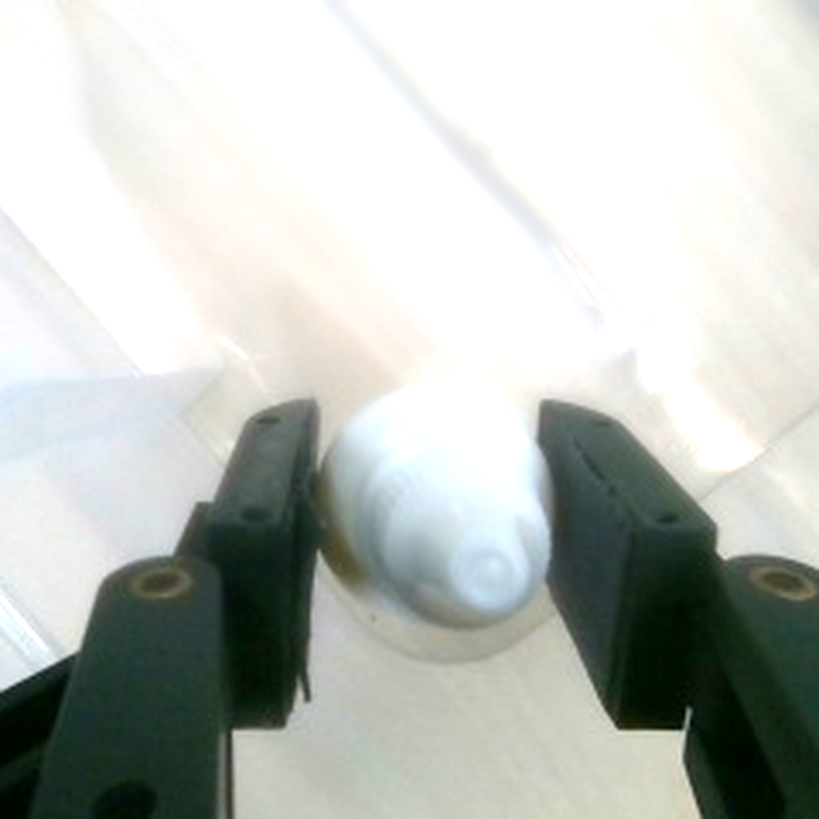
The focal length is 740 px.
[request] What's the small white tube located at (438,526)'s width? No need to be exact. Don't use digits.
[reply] three centimetres
